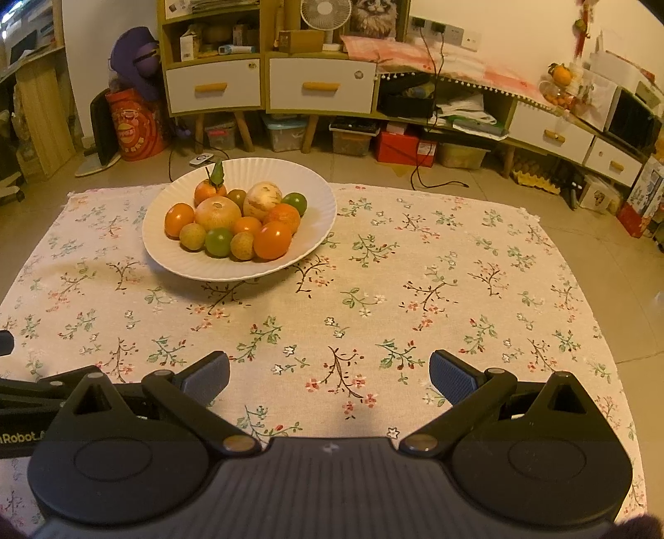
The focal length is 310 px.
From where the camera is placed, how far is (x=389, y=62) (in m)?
0.822

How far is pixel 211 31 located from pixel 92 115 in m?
0.592

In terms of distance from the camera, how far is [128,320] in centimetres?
25.4

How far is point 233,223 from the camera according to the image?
0.304 metres

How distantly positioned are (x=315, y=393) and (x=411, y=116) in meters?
1.047

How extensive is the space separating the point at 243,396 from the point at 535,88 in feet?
4.577

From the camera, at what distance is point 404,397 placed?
22.2cm

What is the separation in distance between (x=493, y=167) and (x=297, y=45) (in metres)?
0.983

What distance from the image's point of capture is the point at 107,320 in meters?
0.251

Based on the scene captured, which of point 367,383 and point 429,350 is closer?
point 367,383

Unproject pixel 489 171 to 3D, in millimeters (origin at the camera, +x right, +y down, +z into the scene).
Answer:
(713, -492, 1182)

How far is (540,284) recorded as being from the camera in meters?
0.314

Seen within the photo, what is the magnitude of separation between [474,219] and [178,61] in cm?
115.6

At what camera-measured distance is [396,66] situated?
0.829 meters

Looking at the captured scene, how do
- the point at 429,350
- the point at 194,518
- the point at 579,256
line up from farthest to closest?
the point at 579,256
the point at 429,350
the point at 194,518

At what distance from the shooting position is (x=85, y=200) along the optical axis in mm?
375

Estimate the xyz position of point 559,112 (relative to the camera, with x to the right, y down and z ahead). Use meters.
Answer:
(0.927, -0.685, 0.841)

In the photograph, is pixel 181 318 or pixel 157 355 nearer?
pixel 157 355

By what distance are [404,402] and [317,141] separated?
45.57 inches

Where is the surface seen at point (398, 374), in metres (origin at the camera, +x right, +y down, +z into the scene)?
(0.055, 0.074, 0.235)

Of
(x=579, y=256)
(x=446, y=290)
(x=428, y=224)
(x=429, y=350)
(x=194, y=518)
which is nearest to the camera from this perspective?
(x=194, y=518)

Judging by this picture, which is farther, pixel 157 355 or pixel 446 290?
pixel 446 290

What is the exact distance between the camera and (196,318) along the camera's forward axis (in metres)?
0.266
